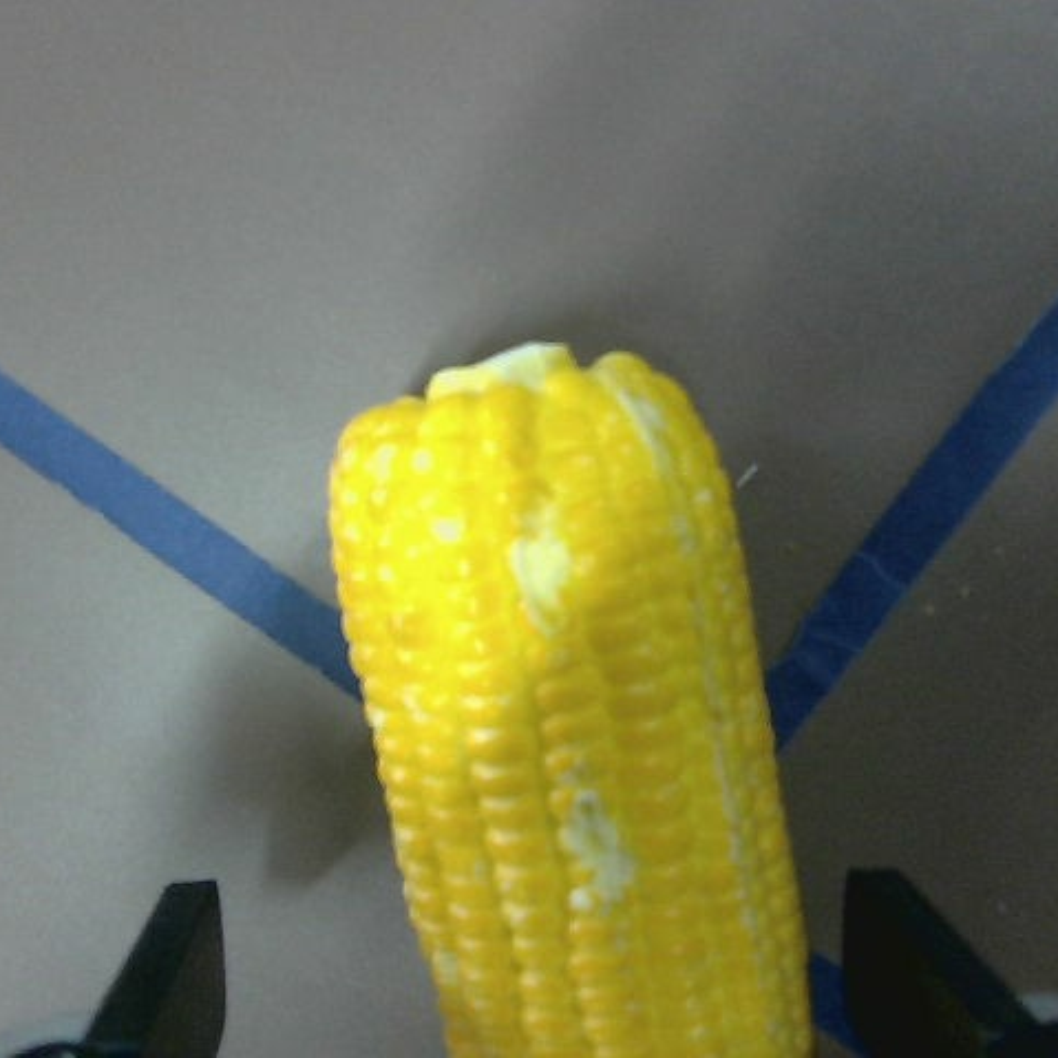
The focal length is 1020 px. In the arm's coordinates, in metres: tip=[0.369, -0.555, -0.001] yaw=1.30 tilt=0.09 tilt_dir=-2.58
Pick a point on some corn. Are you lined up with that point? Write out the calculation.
Corn: at (540, 562)
Where the gripper would land: (525, 899)
Gap right in the image ≈ 0.002 m
Gap up in the image ≈ 0.057 m
Image right, in the arm's axes = (cos(yaw), sin(yaw)) = (cos(1.30), sin(1.30)) = (0.267, 0.964)
Image up, in the arm's axes = (-sin(yaw), cos(yaw)) = (-0.964, 0.267)
Move = gap right × image right + gap up × image up = 0.002 × (0.267, 0.964) + 0.057 × (-0.964, 0.267) = (-0.054, 0.017) m
Target = tip + move = (0.369, -0.555) + (-0.054, 0.017) = (0.315, -0.538) m
Distance to move = √((-0.054)² + 0.017²) = 0.057 m
Lined up (within 0.02 m)? 0.057 ≥ 0.02, so no
